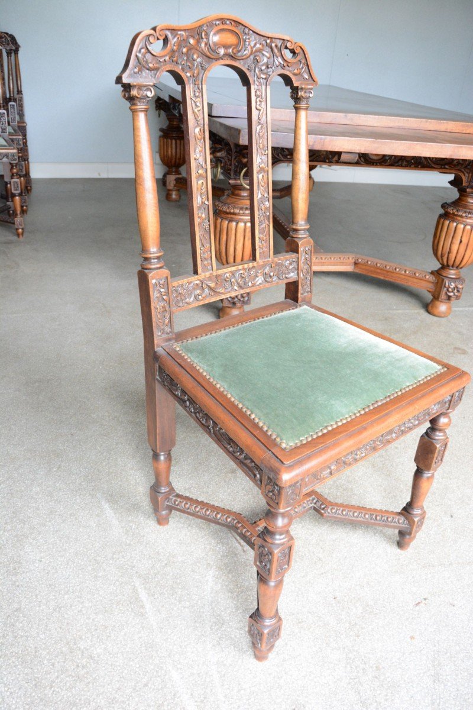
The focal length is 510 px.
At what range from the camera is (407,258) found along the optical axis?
3252 millimetres

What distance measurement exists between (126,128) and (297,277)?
3877 millimetres

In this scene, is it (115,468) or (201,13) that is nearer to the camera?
(115,468)

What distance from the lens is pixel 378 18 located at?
4.78 metres

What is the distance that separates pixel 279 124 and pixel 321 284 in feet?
3.46

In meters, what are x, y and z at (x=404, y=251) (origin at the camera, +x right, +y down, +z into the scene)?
(1.11, -0.68, 3.38)

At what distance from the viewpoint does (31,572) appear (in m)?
1.17

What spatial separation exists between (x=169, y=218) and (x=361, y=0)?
9.73ft

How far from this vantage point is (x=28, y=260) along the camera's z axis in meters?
2.84

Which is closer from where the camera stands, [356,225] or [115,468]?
[115,468]

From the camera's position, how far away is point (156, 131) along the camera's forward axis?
4.74 metres

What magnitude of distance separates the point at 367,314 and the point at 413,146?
85 cm

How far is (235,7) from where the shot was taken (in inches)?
173

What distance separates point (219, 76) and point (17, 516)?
4463 millimetres

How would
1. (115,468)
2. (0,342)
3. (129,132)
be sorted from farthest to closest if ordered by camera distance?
1. (129,132)
2. (0,342)
3. (115,468)

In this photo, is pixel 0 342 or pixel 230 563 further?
pixel 0 342

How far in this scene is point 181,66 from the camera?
38.8 inches

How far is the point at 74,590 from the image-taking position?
113cm

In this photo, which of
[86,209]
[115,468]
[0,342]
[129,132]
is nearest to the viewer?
[115,468]

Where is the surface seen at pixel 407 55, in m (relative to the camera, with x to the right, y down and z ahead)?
(1.67, -2.92, 5.00)

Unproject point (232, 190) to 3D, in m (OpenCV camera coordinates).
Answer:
(-0.02, -0.66, 2.07)

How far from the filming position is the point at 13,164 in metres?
2.93

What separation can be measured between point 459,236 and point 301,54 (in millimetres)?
1466
